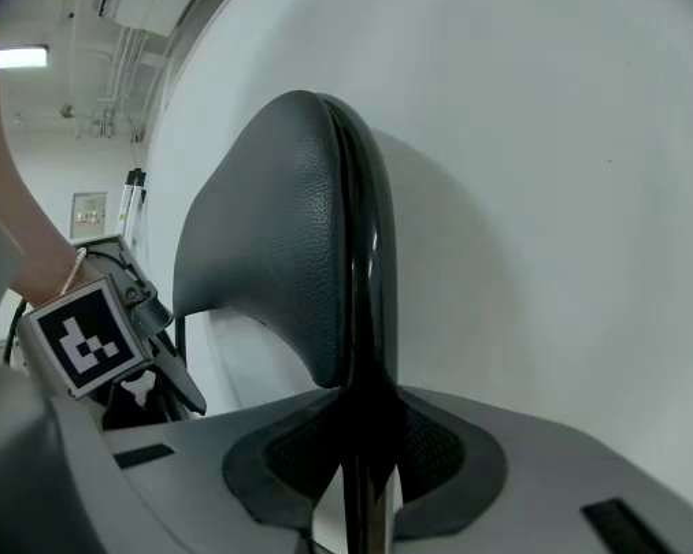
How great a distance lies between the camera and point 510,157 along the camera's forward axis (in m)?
0.105

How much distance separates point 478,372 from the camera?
12.9cm

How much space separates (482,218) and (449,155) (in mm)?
52

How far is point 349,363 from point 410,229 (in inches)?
4.16

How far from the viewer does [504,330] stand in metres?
0.117

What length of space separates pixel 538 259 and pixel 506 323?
4.9 cm

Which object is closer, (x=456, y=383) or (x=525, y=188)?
(x=525, y=188)

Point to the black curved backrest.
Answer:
(280, 233)

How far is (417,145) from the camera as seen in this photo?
0.137 meters

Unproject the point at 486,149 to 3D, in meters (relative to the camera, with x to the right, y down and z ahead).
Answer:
(0.095, -0.089, 0.112)

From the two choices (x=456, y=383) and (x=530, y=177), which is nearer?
(x=530, y=177)

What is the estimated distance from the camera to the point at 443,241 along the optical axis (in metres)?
0.136

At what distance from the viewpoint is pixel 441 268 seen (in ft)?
0.453

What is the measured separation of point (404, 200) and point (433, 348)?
11.6 cm

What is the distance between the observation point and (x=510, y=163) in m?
0.105

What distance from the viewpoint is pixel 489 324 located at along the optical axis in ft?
0.403

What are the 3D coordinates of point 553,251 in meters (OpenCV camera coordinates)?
(0.133, -0.018, 0.097)
